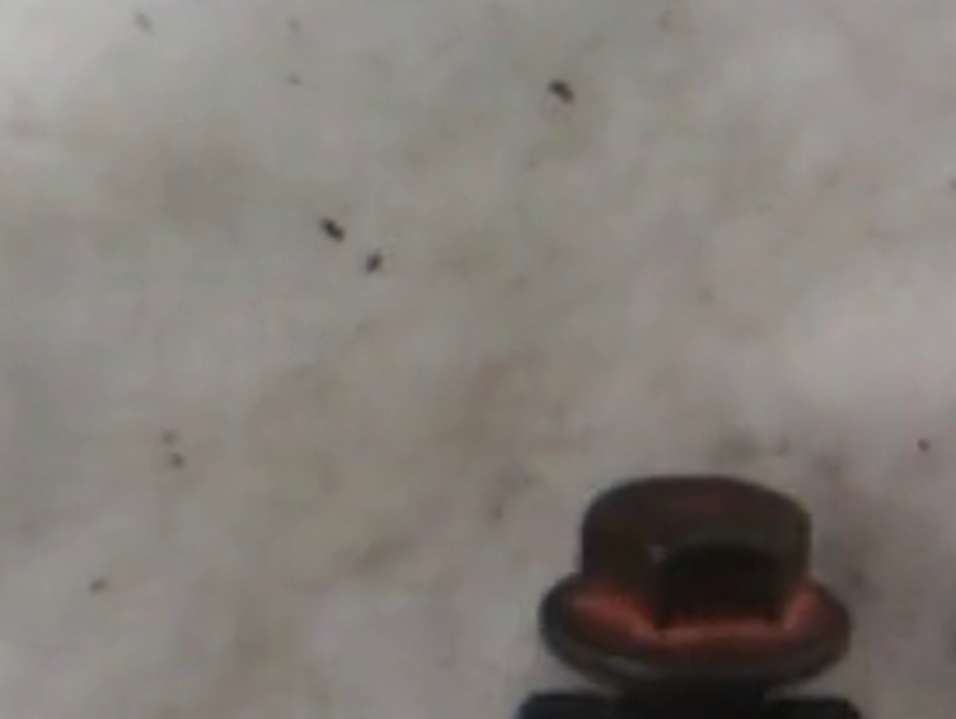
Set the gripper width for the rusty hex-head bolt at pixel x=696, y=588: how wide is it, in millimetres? 17 mm
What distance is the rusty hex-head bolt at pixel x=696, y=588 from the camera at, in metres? 0.110 m
